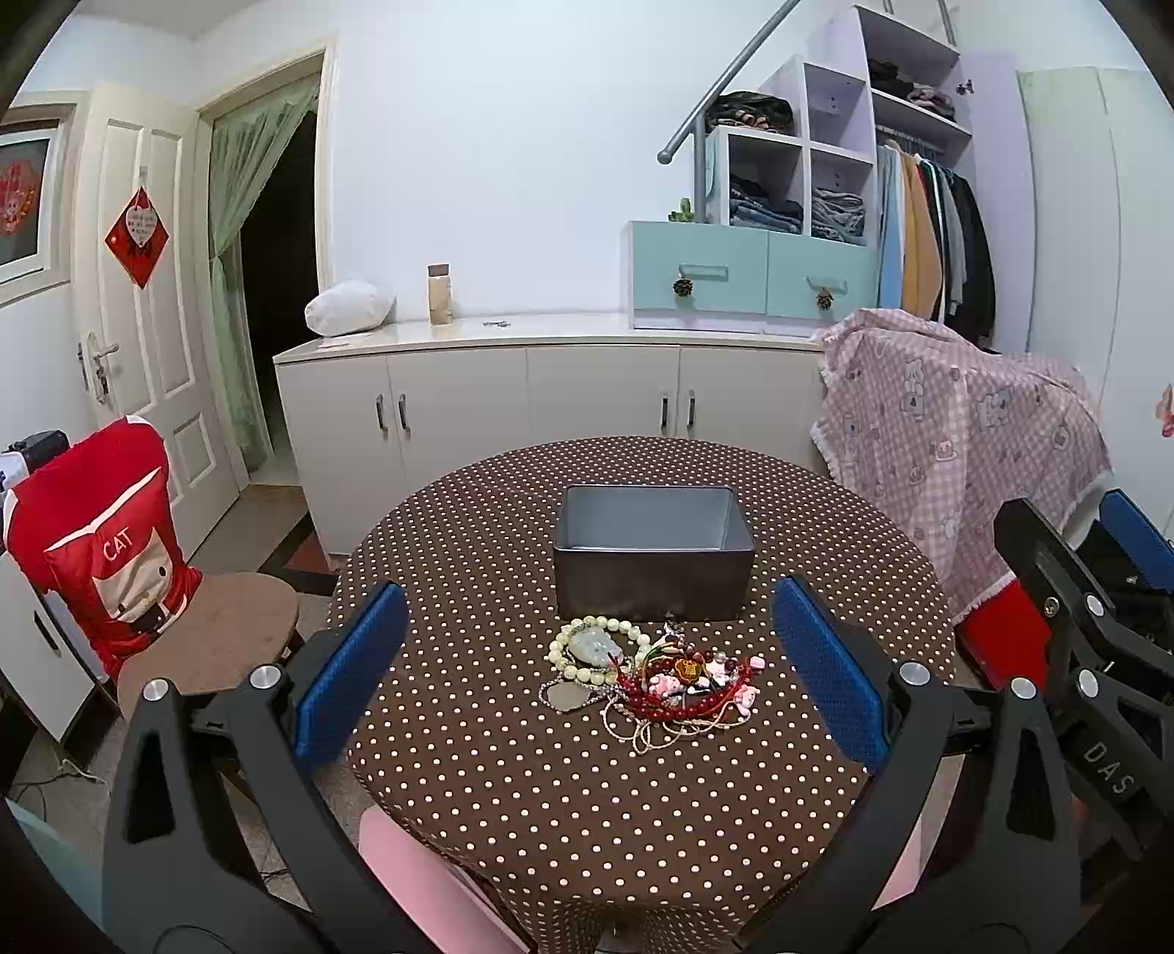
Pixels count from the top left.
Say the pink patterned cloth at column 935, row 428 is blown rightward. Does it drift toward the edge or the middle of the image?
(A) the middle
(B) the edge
B
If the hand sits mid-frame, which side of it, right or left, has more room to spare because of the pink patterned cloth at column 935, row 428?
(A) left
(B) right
A
